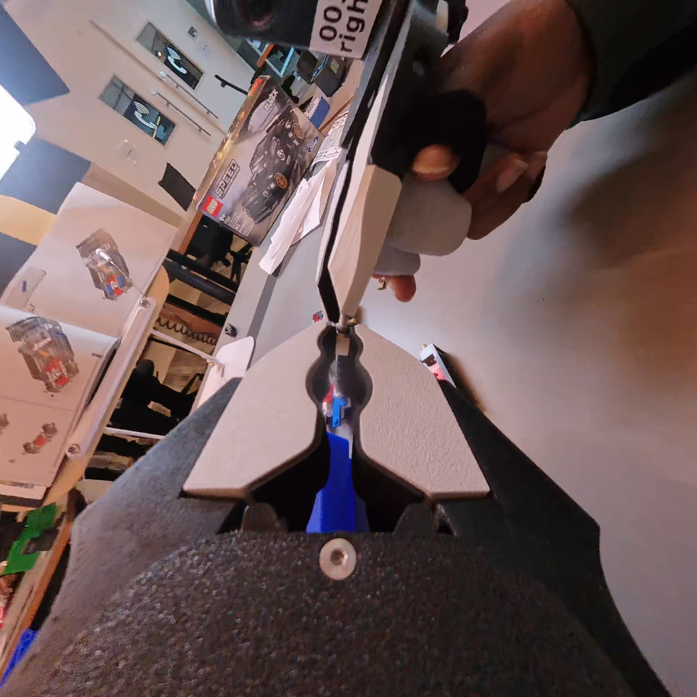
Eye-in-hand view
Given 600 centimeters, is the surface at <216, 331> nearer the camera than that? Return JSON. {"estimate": true}
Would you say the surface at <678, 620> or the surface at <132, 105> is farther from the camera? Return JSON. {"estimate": "surface at <132, 105>"}
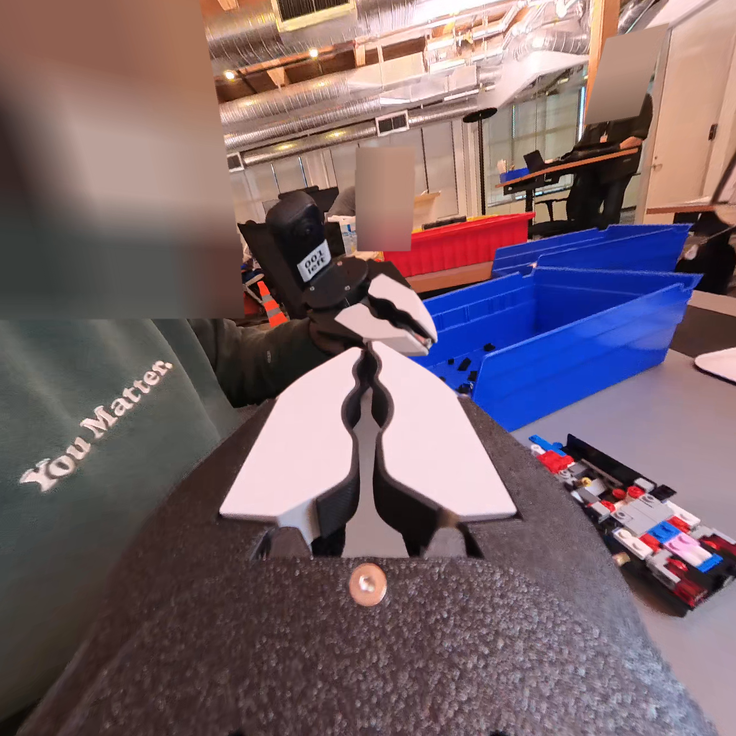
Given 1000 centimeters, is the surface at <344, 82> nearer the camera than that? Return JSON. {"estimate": true}
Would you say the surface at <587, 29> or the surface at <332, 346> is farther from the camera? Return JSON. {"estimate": "surface at <587, 29>"}
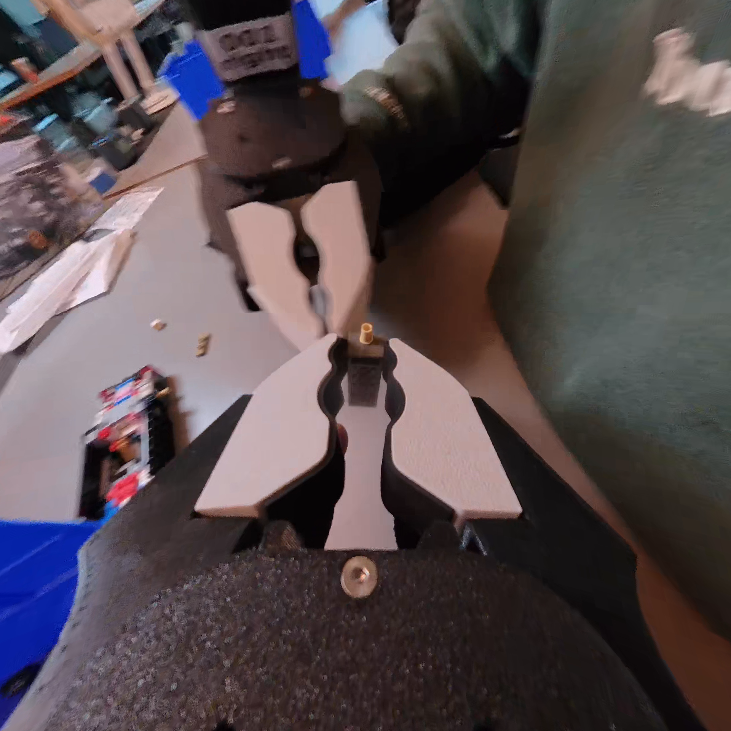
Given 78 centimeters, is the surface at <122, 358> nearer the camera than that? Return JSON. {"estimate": true}
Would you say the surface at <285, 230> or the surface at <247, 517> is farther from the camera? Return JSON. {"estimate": "surface at <285, 230>"}
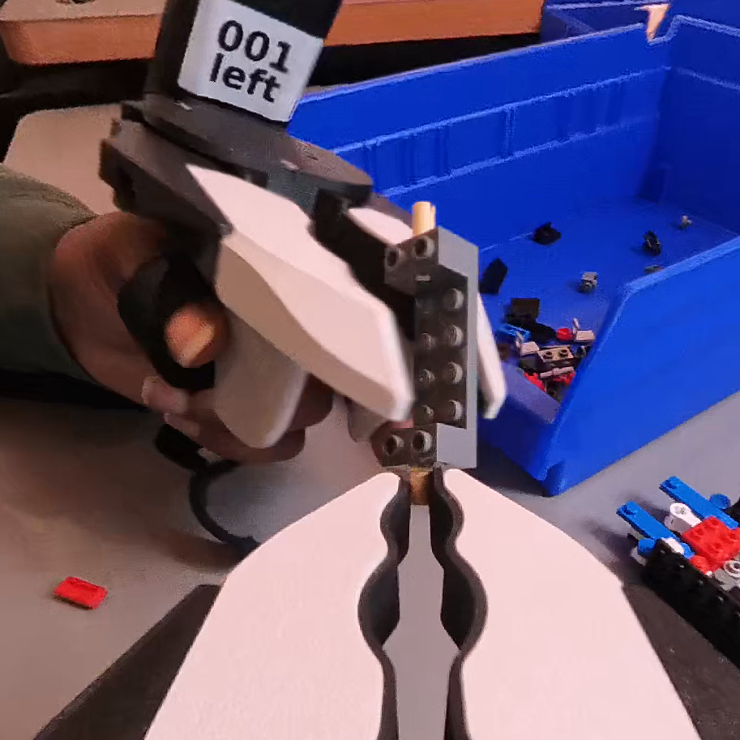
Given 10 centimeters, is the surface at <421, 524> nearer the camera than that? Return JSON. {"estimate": false}
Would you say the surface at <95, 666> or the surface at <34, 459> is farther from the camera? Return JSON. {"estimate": "surface at <34, 459>"}
